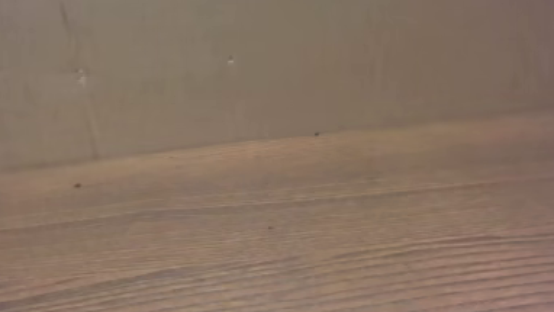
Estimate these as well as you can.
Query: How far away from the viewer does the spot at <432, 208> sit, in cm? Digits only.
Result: 46.6
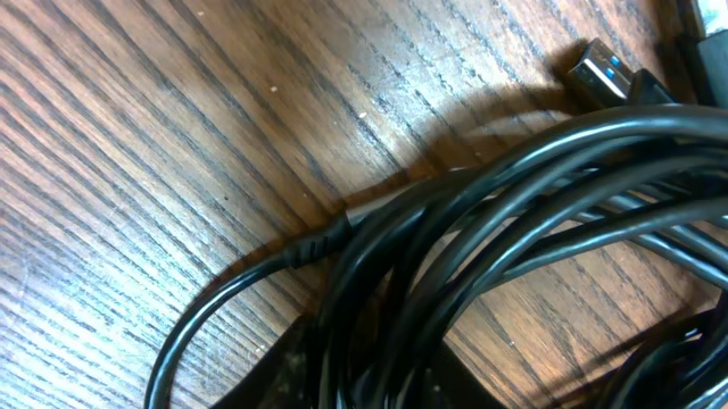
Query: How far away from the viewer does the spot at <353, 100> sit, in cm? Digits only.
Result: 8.2
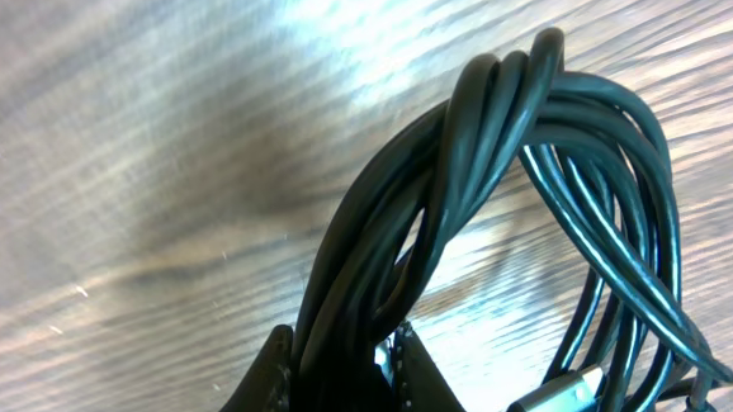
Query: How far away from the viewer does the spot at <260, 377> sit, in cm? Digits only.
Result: 6.8
